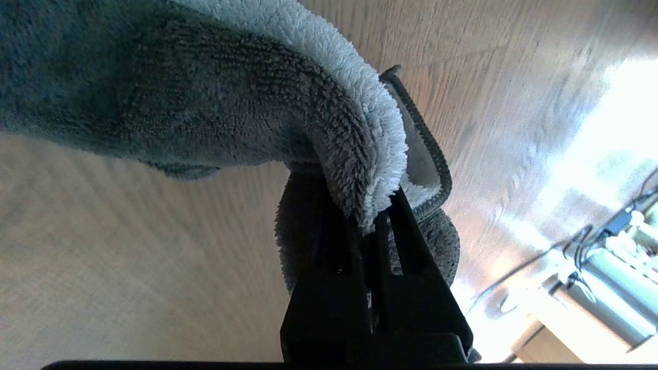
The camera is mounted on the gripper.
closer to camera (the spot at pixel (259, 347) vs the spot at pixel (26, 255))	spot at pixel (26, 255)
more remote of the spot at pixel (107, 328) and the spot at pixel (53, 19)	spot at pixel (107, 328)
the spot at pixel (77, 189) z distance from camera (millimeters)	160
